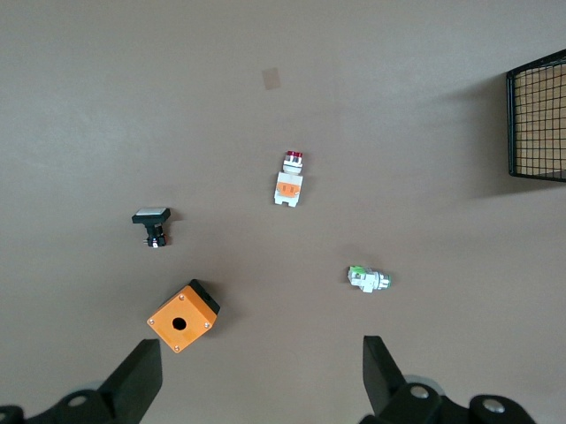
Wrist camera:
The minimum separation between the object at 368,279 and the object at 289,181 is 133 mm.
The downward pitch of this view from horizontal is 79°.
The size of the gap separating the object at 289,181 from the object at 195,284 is 190 mm.
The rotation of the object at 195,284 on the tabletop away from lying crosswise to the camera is 48°.
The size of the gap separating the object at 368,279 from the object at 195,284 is 217 mm.
